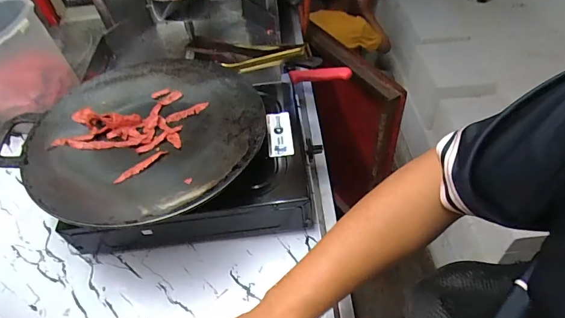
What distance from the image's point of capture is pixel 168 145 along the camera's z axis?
0.544 meters

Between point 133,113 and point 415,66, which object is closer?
point 133,113

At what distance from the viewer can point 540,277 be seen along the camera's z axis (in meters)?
0.272

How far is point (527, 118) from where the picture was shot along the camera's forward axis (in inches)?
12.01

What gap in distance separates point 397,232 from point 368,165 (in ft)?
1.969

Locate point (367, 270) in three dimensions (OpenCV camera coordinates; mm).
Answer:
(90, 117, 376)

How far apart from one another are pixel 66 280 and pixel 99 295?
2.42 inches

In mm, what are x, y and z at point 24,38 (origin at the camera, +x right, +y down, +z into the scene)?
(-472, -218, 726)

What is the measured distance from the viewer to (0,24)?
2.542 feet

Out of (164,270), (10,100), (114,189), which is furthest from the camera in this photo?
(10,100)

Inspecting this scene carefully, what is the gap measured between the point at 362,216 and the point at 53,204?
375mm

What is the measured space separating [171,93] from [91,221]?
0.249 metres

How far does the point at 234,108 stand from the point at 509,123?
37.4 cm

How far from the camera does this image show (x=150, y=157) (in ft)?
1.735

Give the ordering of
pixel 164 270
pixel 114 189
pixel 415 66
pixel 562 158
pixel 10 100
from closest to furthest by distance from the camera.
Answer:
pixel 562 158 → pixel 114 189 → pixel 164 270 → pixel 10 100 → pixel 415 66

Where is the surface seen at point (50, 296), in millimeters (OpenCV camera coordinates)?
(-329, 197, 535)

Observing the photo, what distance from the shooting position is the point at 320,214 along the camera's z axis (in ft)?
1.897

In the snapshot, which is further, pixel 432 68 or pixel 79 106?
pixel 432 68

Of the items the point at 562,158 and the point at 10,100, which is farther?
the point at 10,100

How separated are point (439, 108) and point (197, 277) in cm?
109.6

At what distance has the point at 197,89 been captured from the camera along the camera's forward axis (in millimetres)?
617

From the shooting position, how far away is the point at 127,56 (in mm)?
897

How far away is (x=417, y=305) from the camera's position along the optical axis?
13.70 inches
